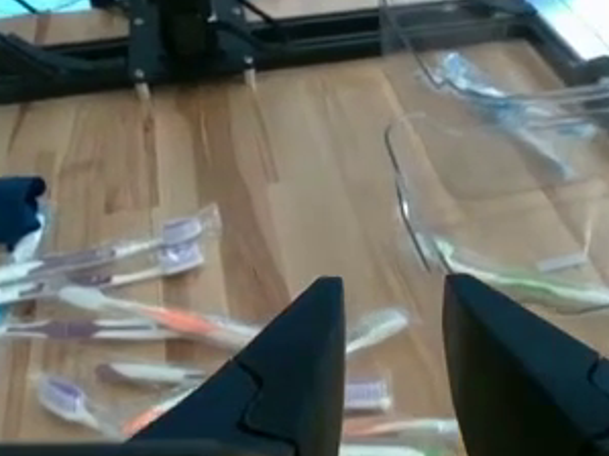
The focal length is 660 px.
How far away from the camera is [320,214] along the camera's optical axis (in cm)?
52.9

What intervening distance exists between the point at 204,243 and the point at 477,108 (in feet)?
0.94

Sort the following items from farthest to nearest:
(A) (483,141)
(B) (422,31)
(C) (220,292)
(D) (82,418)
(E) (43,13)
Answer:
(E) (43,13)
(B) (422,31)
(A) (483,141)
(C) (220,292)
(D) (82,418)

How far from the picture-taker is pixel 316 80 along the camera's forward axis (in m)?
0.67

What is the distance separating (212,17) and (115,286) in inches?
12.16

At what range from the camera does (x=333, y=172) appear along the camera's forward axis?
22.29 inches

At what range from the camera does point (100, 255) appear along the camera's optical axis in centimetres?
50.1

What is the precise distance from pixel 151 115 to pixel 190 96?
0.04 m

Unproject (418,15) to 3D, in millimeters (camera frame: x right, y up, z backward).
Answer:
(127, 237, -715)

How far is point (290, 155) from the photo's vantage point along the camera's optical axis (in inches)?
23.00

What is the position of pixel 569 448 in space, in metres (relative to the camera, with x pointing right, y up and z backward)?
(0.025, -0.020, -0.061)

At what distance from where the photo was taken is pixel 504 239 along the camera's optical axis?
501mm

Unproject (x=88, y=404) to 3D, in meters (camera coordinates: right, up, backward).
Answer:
(-0.130, -0.106, -0.414)

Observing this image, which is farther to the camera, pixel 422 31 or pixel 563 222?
pixel 422 31

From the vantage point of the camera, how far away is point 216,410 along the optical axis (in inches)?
2.53

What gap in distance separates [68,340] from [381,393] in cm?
20.9

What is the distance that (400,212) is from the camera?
526 mm

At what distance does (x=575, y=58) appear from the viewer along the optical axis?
0.63m

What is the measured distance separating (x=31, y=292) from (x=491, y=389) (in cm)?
44.9

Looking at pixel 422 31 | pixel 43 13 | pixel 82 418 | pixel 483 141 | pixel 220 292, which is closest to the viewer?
pixel 82 418

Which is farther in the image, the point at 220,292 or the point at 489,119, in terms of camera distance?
the point at 489,119

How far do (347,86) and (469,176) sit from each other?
0.17 m
